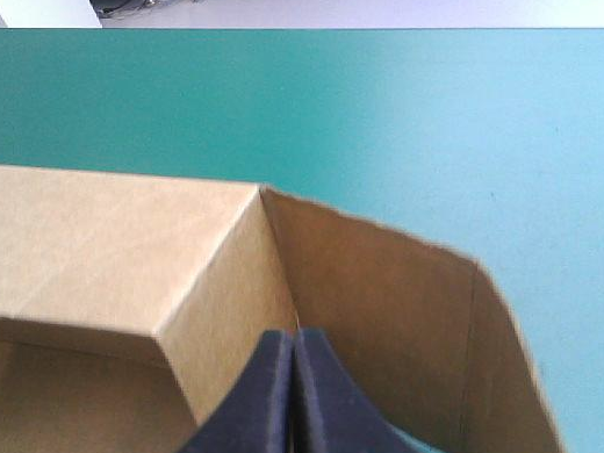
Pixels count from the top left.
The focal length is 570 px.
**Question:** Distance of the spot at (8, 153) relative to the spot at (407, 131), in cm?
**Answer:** Around 40.3 cm, point to point.

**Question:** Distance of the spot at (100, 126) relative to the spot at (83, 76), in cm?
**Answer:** Around 9.9 cm, point to point.

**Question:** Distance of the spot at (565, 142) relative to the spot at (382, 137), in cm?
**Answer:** Around 15.1 cm, point to point.

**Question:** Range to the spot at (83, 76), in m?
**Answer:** Depth: 0.652 m.

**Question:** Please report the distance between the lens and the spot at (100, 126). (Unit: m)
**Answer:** Around 0.593 m.

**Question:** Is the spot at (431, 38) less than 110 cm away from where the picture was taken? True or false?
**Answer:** true

